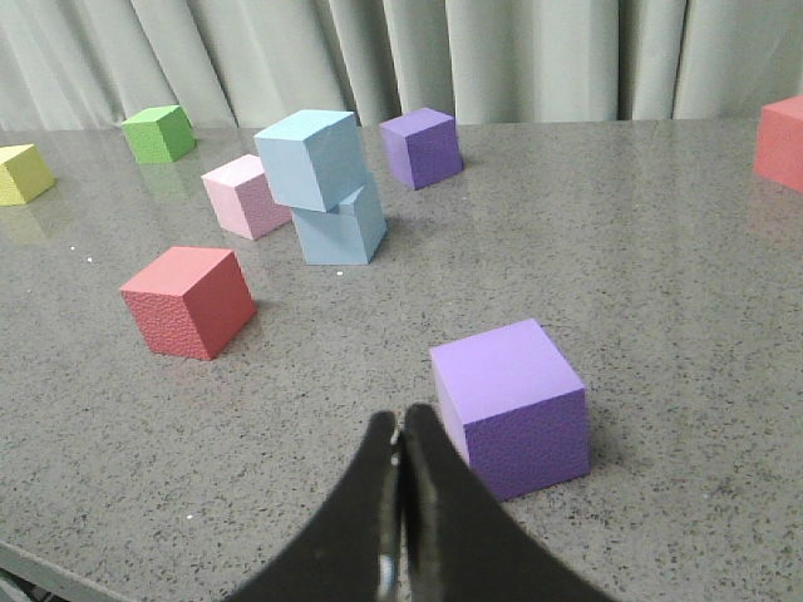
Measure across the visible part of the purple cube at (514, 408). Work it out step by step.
Physical size ≈ 8.5 cm
Edge pixels: (491, 329), (539, 489)
Apparent size = √((539 − 491)² + (489 − 329)²) = 167 px
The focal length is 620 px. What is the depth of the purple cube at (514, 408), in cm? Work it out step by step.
Depth = focal length × physical size / apparent size = 620 × 8.5 / 167 = 31.6 cm
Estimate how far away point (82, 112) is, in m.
1.083
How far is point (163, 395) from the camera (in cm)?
44.0
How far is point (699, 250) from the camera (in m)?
0.469
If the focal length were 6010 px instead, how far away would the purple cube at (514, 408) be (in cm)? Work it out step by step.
Depth = focal length × physical size / apparent size = 6010 × 8.5 / 167 = 305.9 cm
